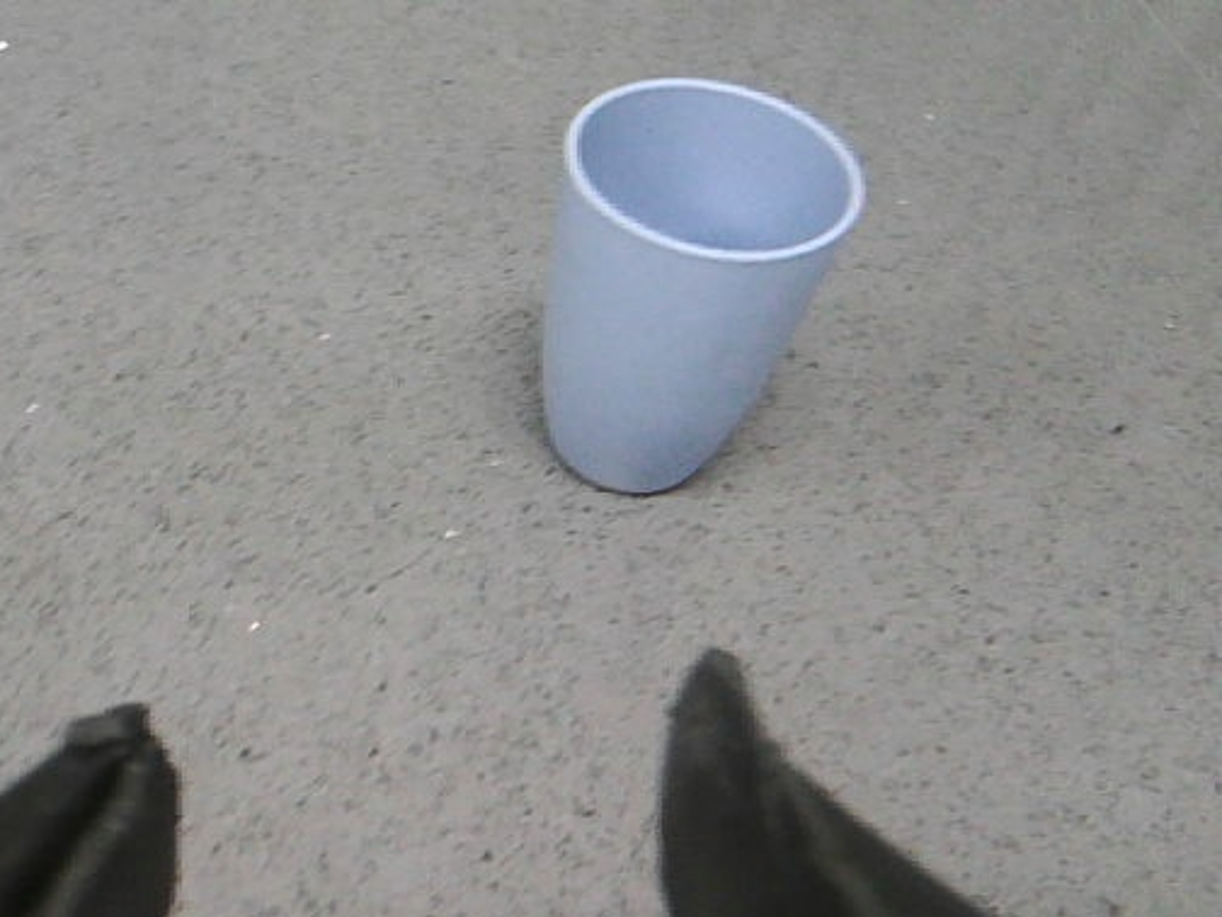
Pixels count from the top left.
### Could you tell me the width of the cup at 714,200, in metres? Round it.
0.07 metres

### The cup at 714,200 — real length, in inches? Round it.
5 inches

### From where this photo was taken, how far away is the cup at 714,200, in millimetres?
353 millimetres

